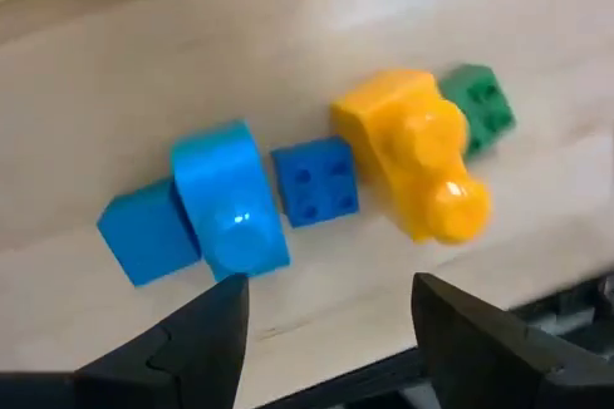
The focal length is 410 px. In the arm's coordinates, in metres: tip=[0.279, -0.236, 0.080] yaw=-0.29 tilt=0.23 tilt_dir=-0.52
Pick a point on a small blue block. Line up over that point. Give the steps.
Small blue block: pixel (313, 163)
Going straight down, the gripper lands at: (284, 203)
Error right in the image ≈ 0.012 m
Error up in the image ≈ 0.017 m
Image right, in the arm's axes = (cos(yaw), sin(yaw)) = (cos(-0.29), sin(-0.29)) = (0.958, -0.286)
Image up, in the arm's axes = (-sin(yaw), cos(yaw)) = (0.286, 0.958)
Move = error right × image right + error up × image up = 0.012 × (0.958, -0.286) + 0.017 × (0.286, 0.958) = (0.016, 0.013) m
New position = tip + move = (0.279, -0.236) + (0.016, 0.013) = (0.295, -0.223) m
Distance to move = √(0.016² + 0.013²) = 0.021 m
Lined up already (within 0.02 m)? 0.021 ≥ 0.02, so no
